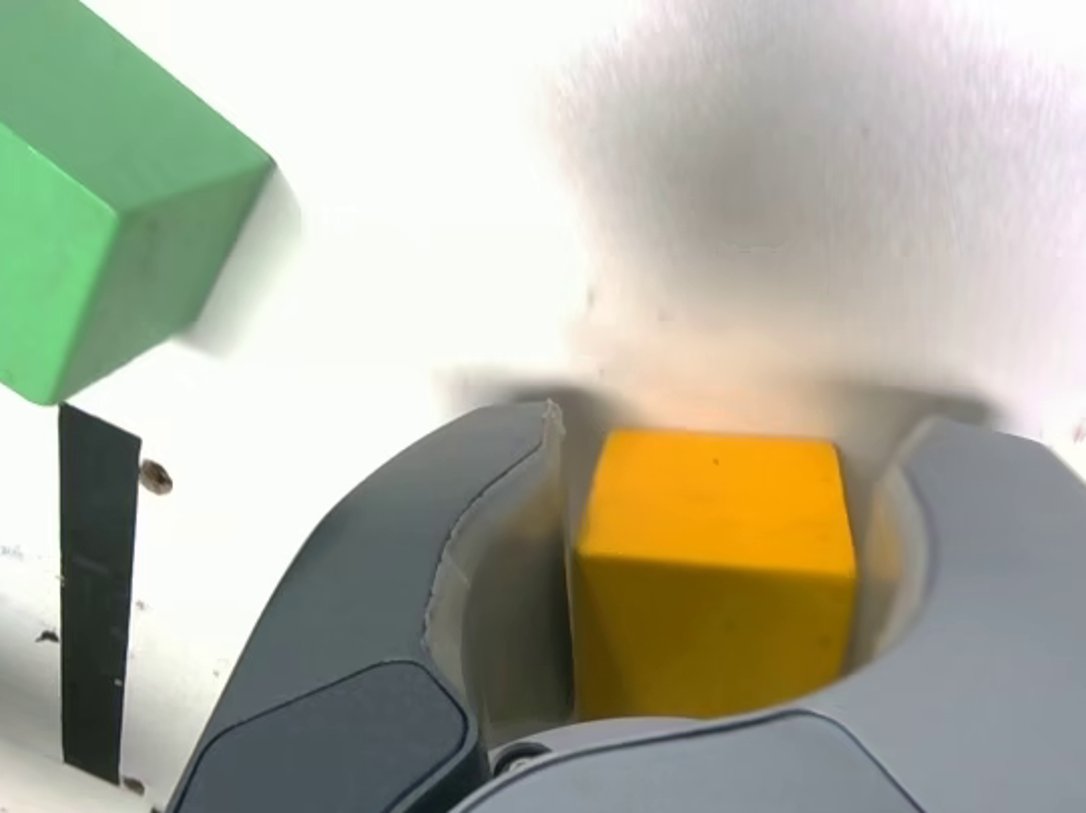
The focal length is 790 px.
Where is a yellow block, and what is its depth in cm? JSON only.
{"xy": [715, 567], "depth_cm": 11.0}
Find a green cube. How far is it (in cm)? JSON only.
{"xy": [87, 195], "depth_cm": 10.0}
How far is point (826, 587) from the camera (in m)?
0.11
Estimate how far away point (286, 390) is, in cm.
15.8
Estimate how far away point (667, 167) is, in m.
0.12
